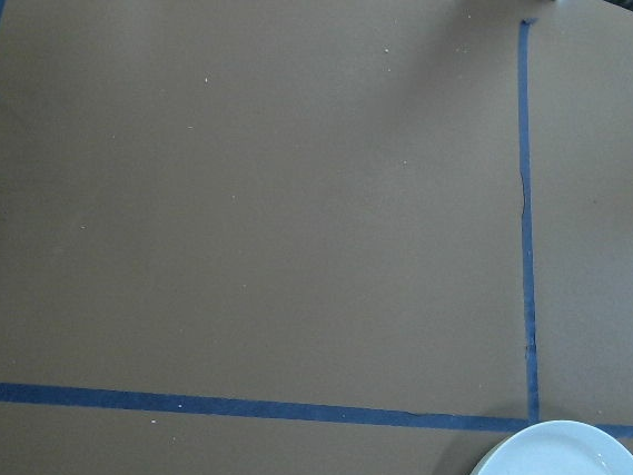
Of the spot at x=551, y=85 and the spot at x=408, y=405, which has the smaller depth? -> spot at x=408, y=405
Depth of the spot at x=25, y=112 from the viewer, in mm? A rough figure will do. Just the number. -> 308
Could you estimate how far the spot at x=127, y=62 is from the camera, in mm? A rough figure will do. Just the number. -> 335
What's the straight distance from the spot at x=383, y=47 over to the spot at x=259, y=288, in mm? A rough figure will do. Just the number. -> 215
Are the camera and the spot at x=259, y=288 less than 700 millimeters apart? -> Yes
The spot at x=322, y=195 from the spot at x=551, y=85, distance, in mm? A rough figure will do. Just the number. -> 247
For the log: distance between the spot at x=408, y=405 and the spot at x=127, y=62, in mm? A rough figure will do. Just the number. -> 293
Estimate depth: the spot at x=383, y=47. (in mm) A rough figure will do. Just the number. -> 405
